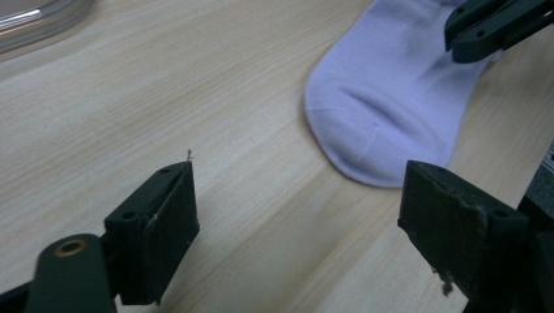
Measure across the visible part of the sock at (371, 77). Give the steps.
Real size: about 8.9 cm
Edges: (322, 59), (463, 110)
Size in pixels = sqrt((463 - 322)^2 + (110 - 59)^2) = 150 px
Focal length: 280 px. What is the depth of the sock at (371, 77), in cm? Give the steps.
Depth = focal length * real size / size in pixels = 280 * 8.9 / 150 = 16.6 cm
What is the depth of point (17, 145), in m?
0.107
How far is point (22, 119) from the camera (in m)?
0.112
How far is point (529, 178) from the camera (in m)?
0.162
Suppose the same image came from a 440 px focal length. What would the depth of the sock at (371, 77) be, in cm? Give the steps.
Depth = focal length * real size / size in pixels = 440 * 8.9 / 150 = 26.1 cm
